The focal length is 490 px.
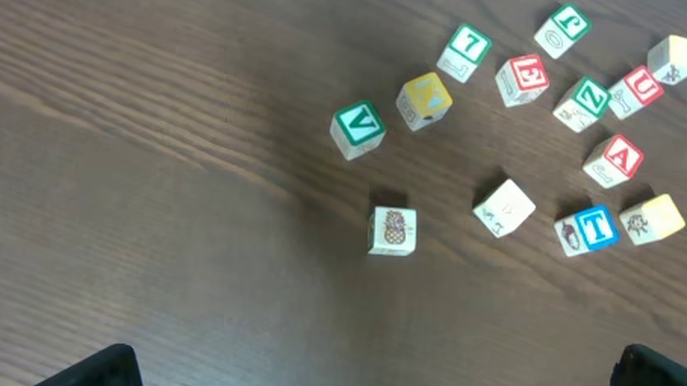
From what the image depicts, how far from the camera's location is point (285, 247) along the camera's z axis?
36.7 centimetres

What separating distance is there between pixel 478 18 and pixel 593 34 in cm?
11.7

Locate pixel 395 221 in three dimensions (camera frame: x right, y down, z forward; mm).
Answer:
(38, 21, 350)

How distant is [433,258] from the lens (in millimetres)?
379

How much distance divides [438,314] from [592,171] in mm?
184

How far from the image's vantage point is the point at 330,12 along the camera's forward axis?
0.43 metres

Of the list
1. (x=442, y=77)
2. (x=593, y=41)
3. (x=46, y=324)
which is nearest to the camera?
(x=46, y=324)

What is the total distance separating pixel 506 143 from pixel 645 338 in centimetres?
19.6

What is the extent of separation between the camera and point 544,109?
428 millimetres

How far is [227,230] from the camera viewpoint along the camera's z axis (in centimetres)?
36.6

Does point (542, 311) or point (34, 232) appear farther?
point (542, 311)

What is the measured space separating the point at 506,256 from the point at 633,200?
13.4 centimetres

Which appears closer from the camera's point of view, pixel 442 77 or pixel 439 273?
pixel 439 273

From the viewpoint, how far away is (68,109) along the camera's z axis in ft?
1.23

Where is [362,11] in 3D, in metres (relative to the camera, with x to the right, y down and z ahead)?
(0.017, -0.159, 0.432)

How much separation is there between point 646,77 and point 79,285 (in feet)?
1.58

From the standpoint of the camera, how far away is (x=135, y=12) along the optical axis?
1.328 ft

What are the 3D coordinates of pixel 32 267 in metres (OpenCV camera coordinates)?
(-0.210, 0.050, 0.343)

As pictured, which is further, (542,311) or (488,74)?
(488,74)

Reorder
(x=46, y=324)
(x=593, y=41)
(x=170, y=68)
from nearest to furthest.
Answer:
1. (x=46, y=324)
2. (x=170, y=68)
3. (x=593, y=41)

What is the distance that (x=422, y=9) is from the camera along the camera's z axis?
1.445ft

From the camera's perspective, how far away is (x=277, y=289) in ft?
1.18

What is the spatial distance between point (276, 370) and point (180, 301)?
82 millimetres
